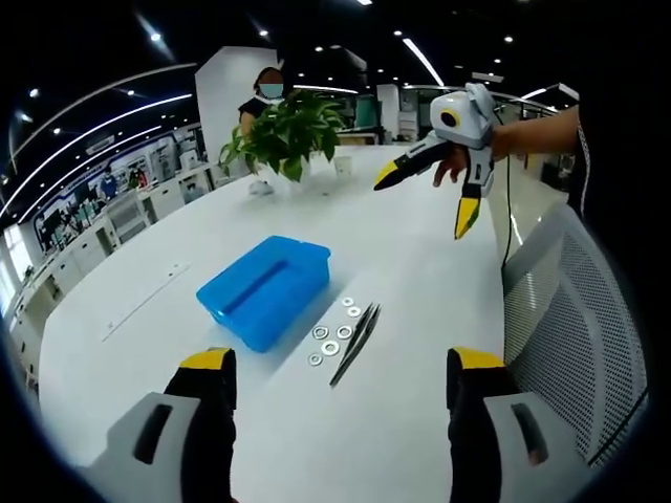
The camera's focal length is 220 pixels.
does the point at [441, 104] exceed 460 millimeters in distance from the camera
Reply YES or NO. NO.
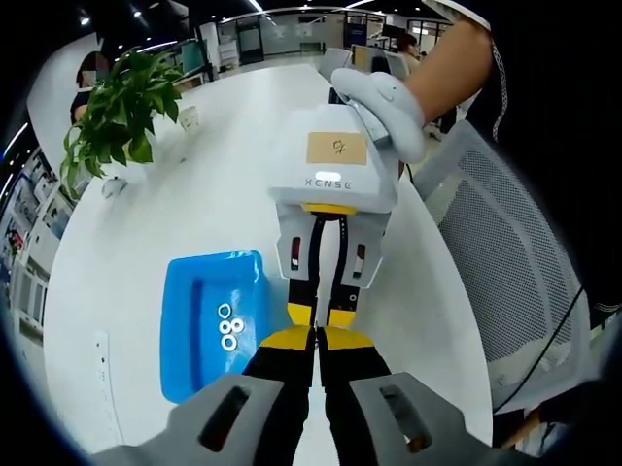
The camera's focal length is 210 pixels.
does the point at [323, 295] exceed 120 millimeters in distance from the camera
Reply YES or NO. YES.
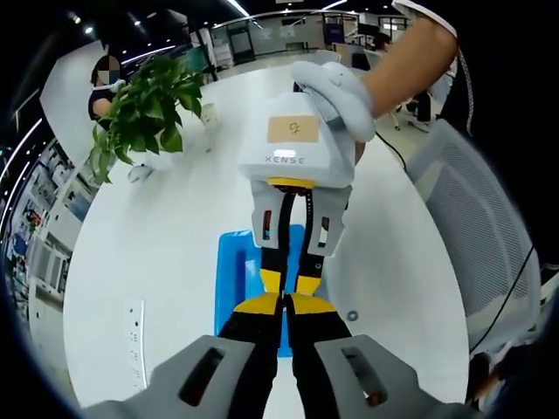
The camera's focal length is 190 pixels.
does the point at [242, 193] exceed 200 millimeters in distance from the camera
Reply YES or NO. YES.
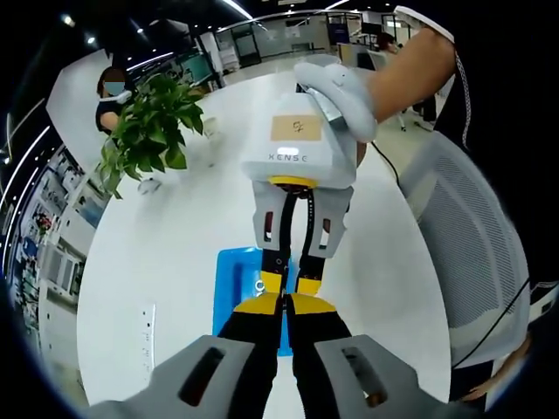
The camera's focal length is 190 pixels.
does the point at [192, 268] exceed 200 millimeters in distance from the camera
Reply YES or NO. YES.
